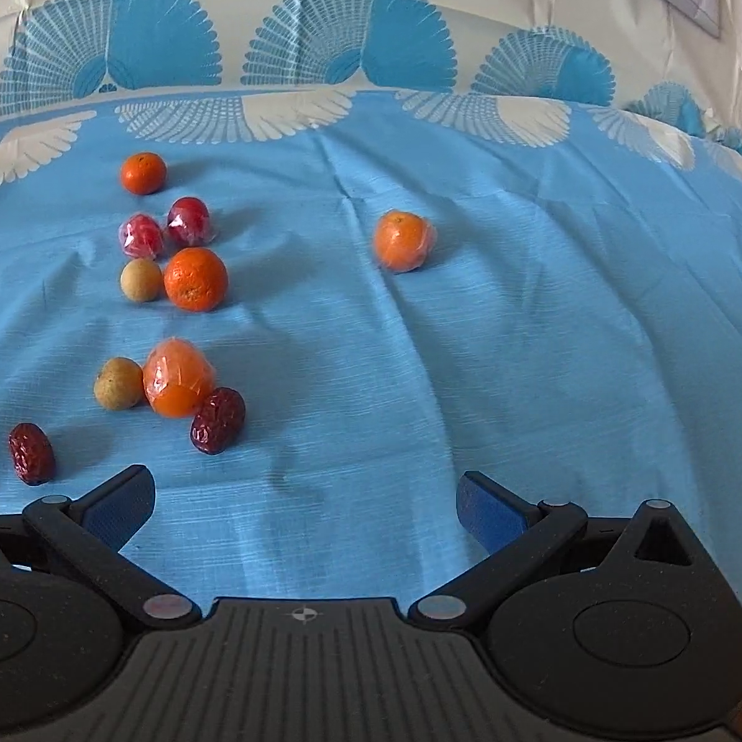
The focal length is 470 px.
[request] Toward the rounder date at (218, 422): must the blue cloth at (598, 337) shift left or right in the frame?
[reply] Left
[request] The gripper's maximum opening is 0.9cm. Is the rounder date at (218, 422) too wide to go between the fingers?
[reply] Yep
